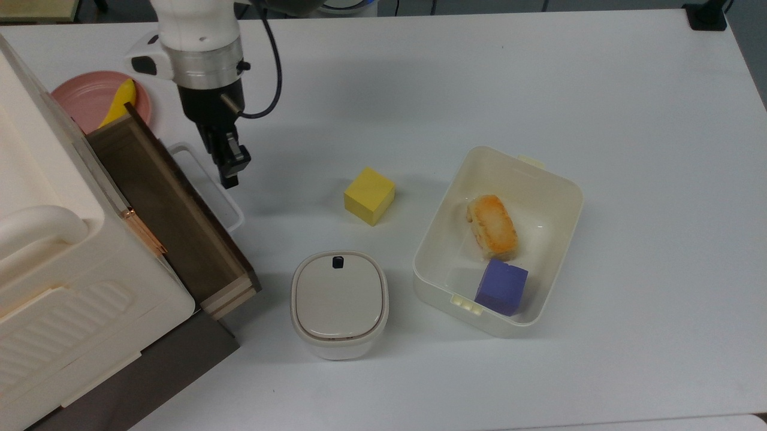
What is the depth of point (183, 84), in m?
0.60
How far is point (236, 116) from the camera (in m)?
0.65
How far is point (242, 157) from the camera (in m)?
0.67
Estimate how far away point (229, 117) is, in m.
0.65
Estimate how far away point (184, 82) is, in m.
0.59
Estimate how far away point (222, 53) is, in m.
0.58
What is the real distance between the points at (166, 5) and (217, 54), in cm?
6.8
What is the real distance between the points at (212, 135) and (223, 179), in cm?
8.6
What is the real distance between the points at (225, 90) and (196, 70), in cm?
4.7
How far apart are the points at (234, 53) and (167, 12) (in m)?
0.08
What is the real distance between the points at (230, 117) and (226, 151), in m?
0.06
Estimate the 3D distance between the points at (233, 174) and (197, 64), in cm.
19.3
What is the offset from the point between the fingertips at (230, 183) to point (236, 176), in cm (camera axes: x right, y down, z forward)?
1.2, -0.9, -1.1
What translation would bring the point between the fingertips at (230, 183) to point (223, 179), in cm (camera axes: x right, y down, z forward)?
-0.3, -0.4, -2.2
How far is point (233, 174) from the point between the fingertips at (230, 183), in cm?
3.1
